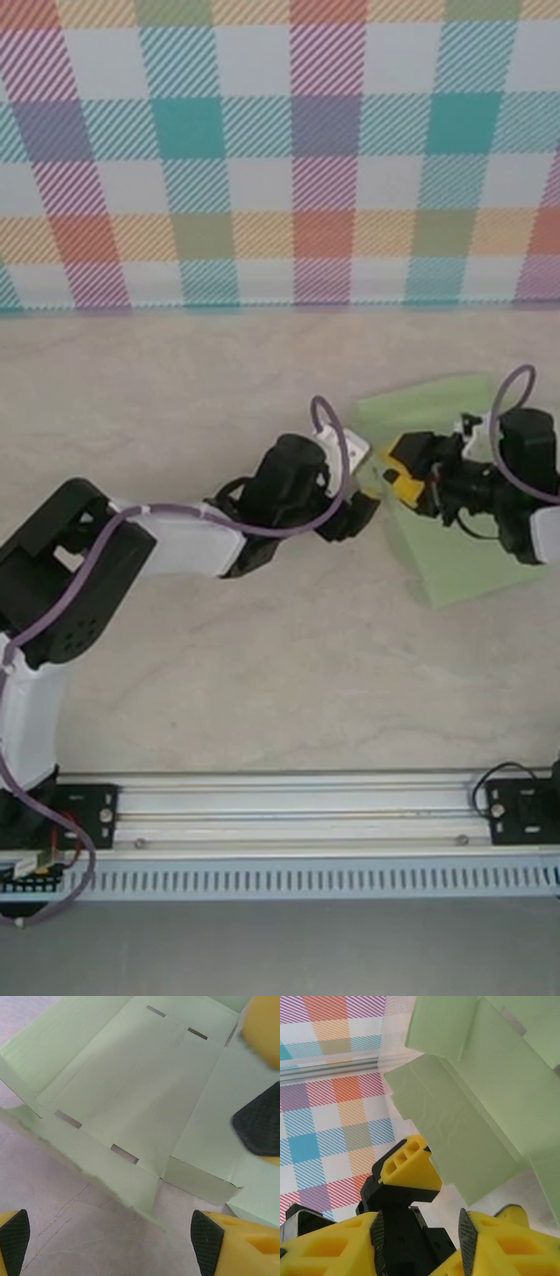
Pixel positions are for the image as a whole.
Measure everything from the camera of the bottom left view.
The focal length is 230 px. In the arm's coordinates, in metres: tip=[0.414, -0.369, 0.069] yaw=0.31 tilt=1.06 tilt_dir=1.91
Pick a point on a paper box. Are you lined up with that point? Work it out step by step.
Paper box: pixel (117, 1083)
Going straight down, the gripper lands at: (114, 1243)
Offset right in the image: about 0.006 m
Offset up in the image: about 0.117 m
Image right, in the arm's axes = (cos(yaw), sin(yaw)) = (cos(0.31), sin(0.31)) = (0.952, 0.305)
Image up, in the arm's axes = (-sin(yaw), cos(yaw)) = (-0.305, 0.952)
Move = offset right * image right + offset up * image up = 0.006 * (0.952, 0.305) + 0.117 * (-0.305, 0.952) = (-0.030, 0.113) m
New position = tip + move = (0.414, -0.369) + (-0.030, 0.113) = (0.384, -0.256) m
Length of the move = sqrt((-0.030)^2 + 0.113^2) = 0.117 m
Lined up (within 0.02 m)? 0.117 >= 0.02, so no
